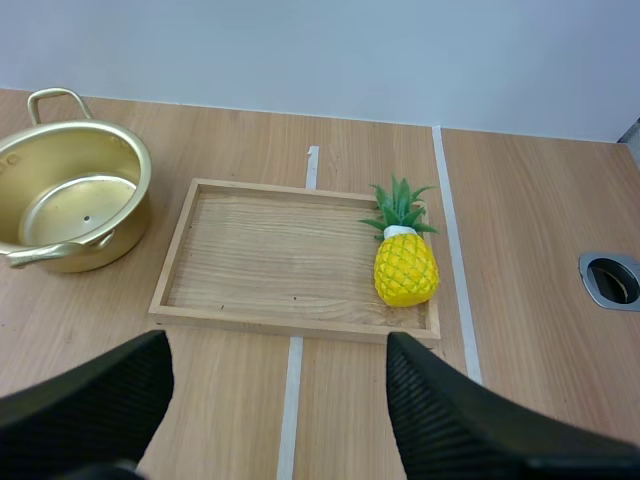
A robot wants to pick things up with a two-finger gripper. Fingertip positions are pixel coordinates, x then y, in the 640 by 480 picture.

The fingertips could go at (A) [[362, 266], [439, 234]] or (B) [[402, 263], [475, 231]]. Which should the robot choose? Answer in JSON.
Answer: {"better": "A", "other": "finger_hits_object"}

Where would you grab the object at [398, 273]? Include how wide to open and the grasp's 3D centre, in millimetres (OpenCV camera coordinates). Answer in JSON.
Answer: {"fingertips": [[362, 249], [446, 240]], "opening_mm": 87, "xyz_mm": [81, 1, 381]}

